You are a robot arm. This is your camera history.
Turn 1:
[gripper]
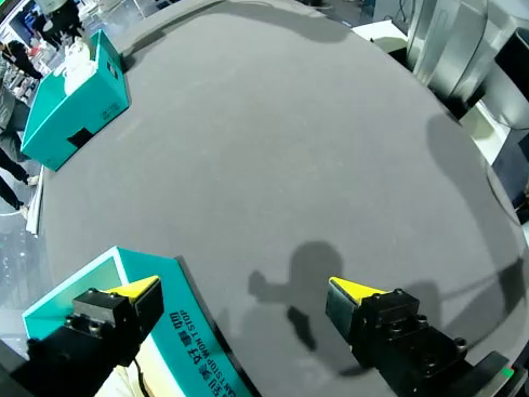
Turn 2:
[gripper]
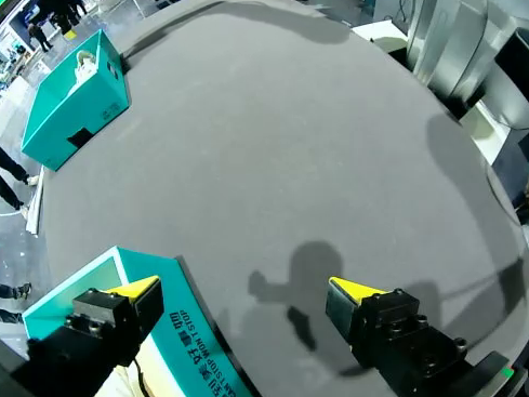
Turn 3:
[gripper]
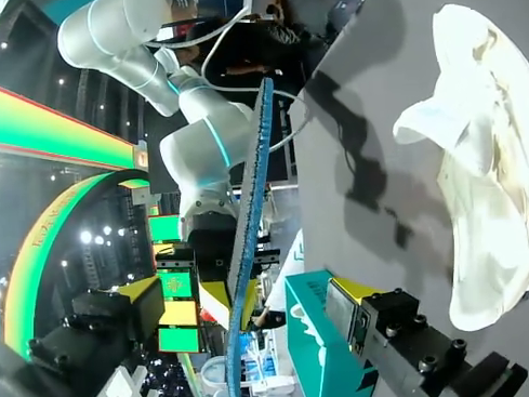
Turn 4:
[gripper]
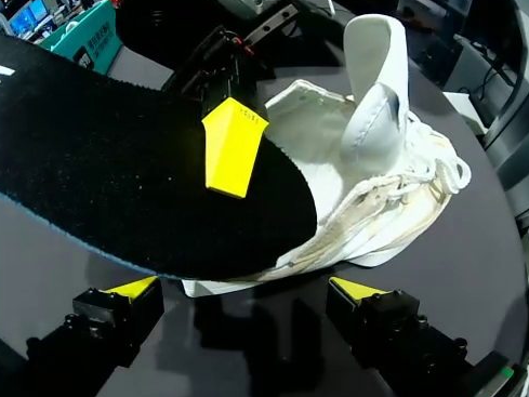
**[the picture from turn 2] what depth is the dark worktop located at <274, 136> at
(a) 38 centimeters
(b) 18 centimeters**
(a) 38 centimeters

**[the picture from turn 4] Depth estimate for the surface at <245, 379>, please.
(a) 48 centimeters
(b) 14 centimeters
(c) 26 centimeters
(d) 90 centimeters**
(b) 14 centimeters

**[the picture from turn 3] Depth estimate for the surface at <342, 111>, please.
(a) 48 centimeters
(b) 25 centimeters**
(a) 48 centimeters

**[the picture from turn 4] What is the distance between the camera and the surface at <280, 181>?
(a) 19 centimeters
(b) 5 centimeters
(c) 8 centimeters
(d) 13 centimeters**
(d) 13 centimeters

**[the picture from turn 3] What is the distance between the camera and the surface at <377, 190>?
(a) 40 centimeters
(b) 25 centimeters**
(a) 40 centimeters

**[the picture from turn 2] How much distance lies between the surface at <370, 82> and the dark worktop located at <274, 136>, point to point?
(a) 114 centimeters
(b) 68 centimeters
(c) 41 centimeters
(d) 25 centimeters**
(d) 25 centimeters

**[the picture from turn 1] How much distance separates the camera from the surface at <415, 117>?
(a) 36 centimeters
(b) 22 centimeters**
(a) 36 centimeters

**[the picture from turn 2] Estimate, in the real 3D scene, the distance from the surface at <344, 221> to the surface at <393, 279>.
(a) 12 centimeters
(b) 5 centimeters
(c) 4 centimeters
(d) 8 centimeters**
(a) 12 centimeters

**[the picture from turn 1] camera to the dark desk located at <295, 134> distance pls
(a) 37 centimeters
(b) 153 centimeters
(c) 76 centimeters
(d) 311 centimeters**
(a) 37 centimeters

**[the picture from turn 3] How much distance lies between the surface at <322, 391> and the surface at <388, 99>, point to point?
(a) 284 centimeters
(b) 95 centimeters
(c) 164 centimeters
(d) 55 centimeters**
(d) 55 centimeters

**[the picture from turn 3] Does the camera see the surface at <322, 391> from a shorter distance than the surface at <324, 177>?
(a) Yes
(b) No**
(a) Yes

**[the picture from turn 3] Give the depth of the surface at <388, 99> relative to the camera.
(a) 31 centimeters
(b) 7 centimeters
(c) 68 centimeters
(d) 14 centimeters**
(a) 31 centimeters

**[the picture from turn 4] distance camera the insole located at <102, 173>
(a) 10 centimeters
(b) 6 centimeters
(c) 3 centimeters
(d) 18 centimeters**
(b) 6 centimeters

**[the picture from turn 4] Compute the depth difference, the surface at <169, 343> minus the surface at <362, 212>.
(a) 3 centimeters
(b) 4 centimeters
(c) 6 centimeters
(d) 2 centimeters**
(b) 4 centimeters

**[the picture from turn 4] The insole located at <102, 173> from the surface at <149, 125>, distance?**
3 centimeters

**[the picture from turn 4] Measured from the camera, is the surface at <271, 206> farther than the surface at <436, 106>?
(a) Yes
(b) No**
(b) No

